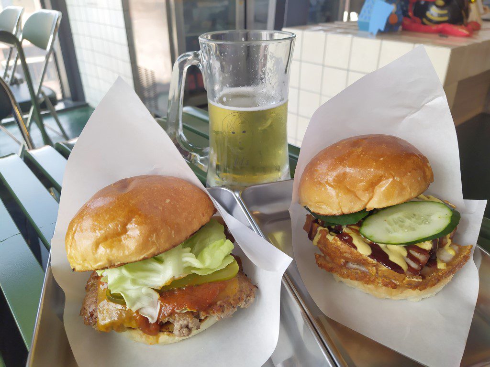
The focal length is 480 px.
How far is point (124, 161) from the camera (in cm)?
36.6
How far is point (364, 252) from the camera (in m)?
0.34
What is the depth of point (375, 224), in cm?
34.4
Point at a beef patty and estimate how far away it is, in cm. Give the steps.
Location: (172, 306)
Edges: (80, 313), (254, 296)
Apparent span = √((254 - 80)² + (313 - 296)²) = 175 px
Actual span ≈ 11.6 cm
Distance from the camera = focal length · actual span / apparent span = 480 · 11.6 / 175 = 31.8 cm
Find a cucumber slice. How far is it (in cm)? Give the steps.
Location: (410, 222)
Edges: (359, 230), (460, 216)
Apparent span = √((460 - 359)² + (230 - 216)²) = 102 px
Actual span ≈ 7.2 cm
Distance from the camera = focal length · actual span / apparent span = 480 · 7.2 / 102 = 33.9 cm
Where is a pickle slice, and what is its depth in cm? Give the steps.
Location: (206, 278)
Edges: (161, 288), (237, 269)
Apparent span = √((237 - 161)² + (288 - 269)²) = 78 px
Actual span ≈ 5.3 cm
Distance from the camera = focal length · actual span / apparent span = 480 · 5.3 / 78 = 32.6 cm
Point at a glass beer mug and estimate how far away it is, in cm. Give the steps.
Location: (239, 106)
Edges: (237, 186), (240, 30)
Apparent span = √((240 - 237)² + (186 - 30)²) = 156 px
Actual span ≈ 13.1 cm
Distance from the camera = focal length · actual span / apparent span = 480 · 13.1 / 156 = 40.3 cm
